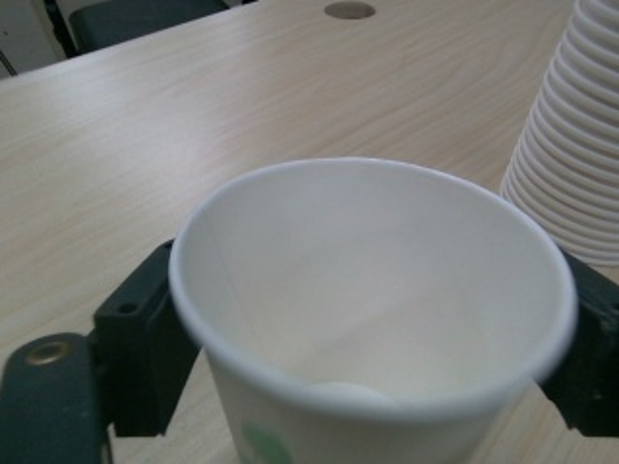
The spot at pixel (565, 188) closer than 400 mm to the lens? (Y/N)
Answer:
Y.
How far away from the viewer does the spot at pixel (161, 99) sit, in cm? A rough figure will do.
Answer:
28 cm.
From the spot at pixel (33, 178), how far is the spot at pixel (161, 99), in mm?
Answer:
97 mm.
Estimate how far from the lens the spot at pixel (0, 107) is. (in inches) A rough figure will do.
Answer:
11 in.
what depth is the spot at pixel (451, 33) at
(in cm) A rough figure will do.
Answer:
35 cm.
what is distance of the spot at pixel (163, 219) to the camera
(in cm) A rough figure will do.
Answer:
20 cm.
